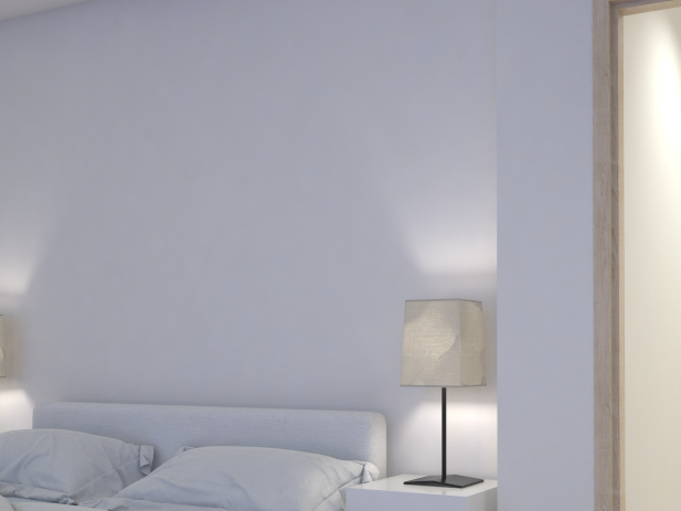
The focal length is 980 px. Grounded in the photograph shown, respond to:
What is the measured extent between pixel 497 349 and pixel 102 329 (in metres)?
1.88

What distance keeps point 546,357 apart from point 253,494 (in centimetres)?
99

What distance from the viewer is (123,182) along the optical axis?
4.08 meters

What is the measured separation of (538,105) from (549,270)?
49cm

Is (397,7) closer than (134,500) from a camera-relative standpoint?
No

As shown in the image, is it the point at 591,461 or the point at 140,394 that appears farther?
the point at 140,394

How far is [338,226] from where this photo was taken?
11.6 feet

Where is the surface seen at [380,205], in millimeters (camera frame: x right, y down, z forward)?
(141, -173, 3462)

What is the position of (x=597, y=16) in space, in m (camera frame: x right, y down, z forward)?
(0.73, -0.68, 2.82)

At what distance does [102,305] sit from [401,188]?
1.44 meters

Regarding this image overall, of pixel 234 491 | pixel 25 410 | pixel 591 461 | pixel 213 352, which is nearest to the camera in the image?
pixel 591 461

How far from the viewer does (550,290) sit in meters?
2.81

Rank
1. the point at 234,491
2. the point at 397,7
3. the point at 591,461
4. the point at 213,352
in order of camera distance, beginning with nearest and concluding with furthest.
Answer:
the point at 591,461 → the point at 234,491 → the point at 397,7 → the point at 213,352

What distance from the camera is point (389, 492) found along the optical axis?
2.88m

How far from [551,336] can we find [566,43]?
0.85 metres

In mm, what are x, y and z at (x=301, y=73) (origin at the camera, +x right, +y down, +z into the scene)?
(-141, -668, 3679)

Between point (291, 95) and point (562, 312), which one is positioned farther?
point (291, 95)

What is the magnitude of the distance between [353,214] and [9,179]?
1.77 m

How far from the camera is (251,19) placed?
12.5 ft

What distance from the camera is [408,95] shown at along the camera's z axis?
3.44 m

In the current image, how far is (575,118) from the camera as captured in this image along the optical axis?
9.26ft

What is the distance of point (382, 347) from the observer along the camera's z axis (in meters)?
3.41

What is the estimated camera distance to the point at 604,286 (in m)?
2.73
